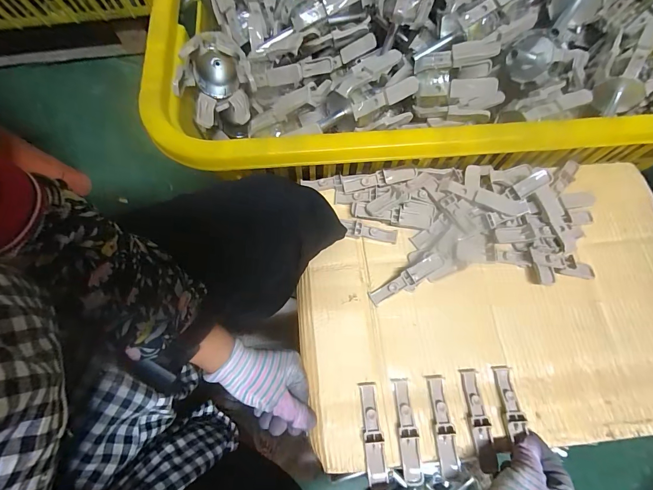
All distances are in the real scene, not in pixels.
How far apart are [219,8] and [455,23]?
340 mm

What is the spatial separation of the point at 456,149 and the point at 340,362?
0.280 metres

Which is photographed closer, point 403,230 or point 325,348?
point 325,348

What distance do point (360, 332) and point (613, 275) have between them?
0.343 m

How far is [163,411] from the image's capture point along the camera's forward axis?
340mm

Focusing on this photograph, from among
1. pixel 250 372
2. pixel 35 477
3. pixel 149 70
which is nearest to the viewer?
pixel 35 477

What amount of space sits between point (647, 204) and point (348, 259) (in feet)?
1.406

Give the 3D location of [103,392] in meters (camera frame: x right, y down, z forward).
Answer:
(-0.201, 0.133, 0.291)

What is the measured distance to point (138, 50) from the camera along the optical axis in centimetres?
84.7

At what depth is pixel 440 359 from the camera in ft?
1.265

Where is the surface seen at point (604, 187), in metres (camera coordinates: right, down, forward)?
(0.389, -0.081, 0.453)

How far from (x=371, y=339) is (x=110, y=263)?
28.6cm

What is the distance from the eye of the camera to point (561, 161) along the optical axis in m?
0.471

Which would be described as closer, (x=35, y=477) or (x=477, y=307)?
(x=35, y=477)

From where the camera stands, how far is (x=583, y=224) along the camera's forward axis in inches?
17.31

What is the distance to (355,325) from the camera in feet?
1.304

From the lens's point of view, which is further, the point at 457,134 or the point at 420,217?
the point at 420,217

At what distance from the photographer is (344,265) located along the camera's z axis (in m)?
0.418

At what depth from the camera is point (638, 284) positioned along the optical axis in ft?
1.383

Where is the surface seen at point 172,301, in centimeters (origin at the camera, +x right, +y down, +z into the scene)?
(-15.3, 5.6, 32.0)

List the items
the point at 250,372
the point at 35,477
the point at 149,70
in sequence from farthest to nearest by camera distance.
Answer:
1. the point at 149,70
2. the point at 250,372
3. the point at 35,477

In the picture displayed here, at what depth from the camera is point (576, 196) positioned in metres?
0.442

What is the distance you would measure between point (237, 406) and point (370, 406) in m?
0.310
